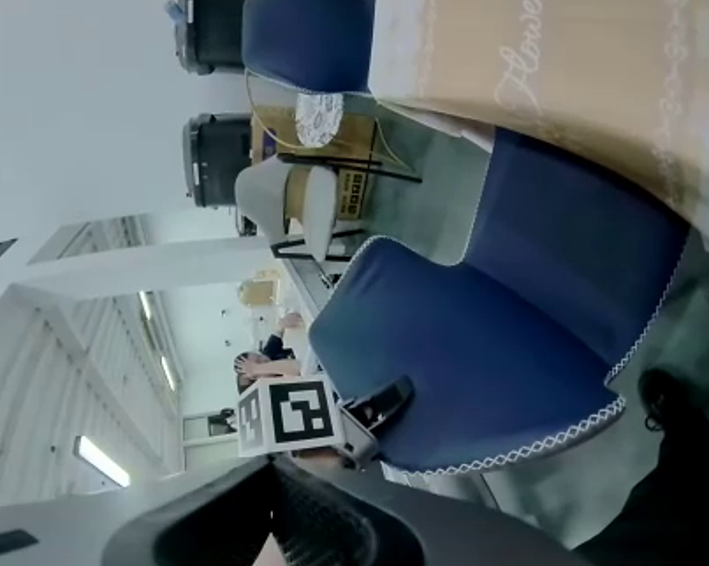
Comparing point (196, 113) and point (150, 303), the smaller distance from the camera belongs to point (196, 113).
In camera coordinates, point (129, 289) has a depth of four feet.
In this image, the depth of point (210, 362) is roughly sixteen feet.
Measured from the camera, point (282, 268) is six feet away.
Point (88, 340) sits deeper in the scene than point (164, 90), by one foot.
